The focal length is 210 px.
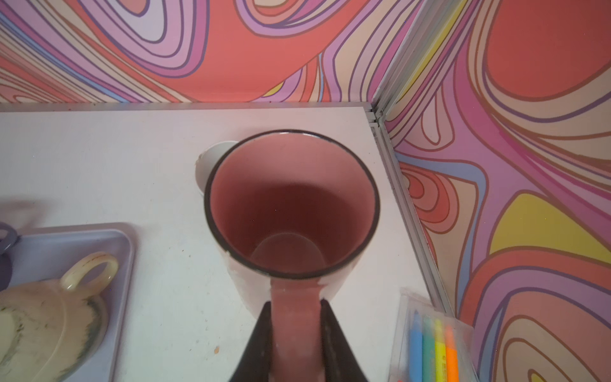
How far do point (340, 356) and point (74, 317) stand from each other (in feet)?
0.936

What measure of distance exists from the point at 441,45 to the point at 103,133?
59.8 centimetres

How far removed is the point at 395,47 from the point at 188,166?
439mm

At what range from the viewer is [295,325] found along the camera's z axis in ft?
0.253

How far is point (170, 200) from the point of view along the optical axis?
0.341 meters

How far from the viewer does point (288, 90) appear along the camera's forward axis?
1.510 ft

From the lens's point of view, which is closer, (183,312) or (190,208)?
(183,312)

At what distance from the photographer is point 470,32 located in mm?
309

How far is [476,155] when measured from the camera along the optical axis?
0.311 meters

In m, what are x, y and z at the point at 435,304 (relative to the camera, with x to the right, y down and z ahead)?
(0.224, 0.169, 0.336)

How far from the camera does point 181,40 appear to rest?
0.353m

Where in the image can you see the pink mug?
[290,205]

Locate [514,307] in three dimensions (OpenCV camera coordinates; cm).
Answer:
(28.4, 14.1, 27.4)

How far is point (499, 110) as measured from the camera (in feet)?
0.911

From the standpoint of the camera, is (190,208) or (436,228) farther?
(436,228)

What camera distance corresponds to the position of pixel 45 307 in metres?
0.200

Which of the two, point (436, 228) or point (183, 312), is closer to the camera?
point (183, 312)

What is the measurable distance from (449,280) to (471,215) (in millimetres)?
120
